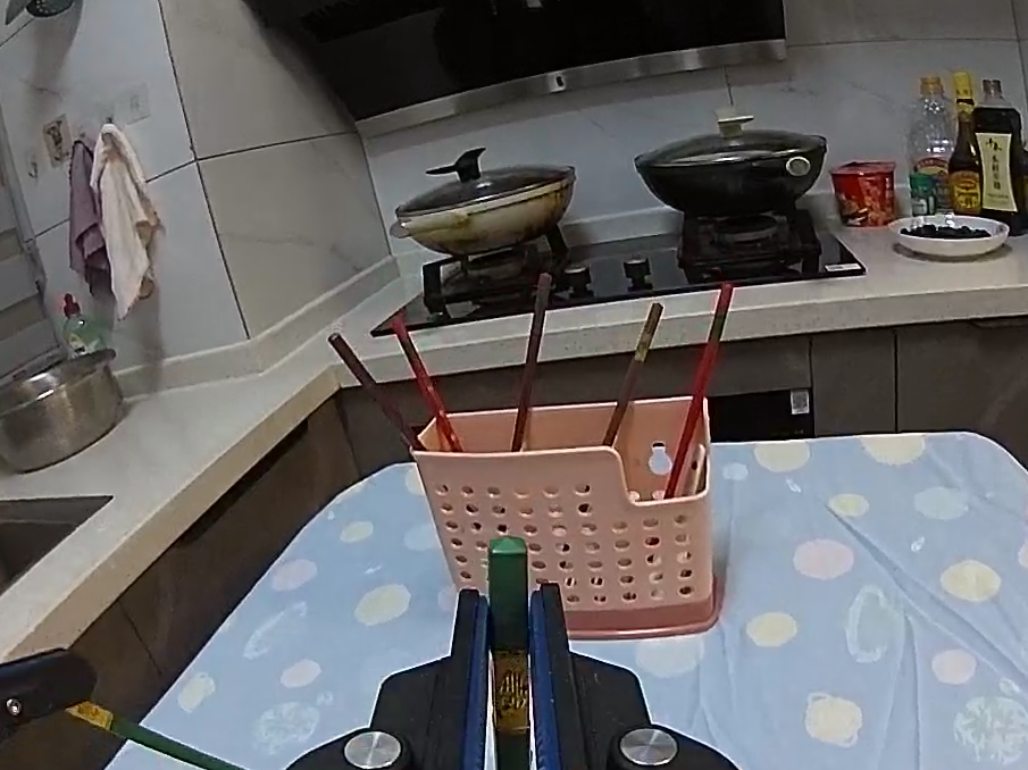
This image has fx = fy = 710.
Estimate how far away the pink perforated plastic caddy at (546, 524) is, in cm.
46.6
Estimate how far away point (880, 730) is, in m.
0.334
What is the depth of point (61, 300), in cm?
110.5
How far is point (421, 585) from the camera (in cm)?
56.3
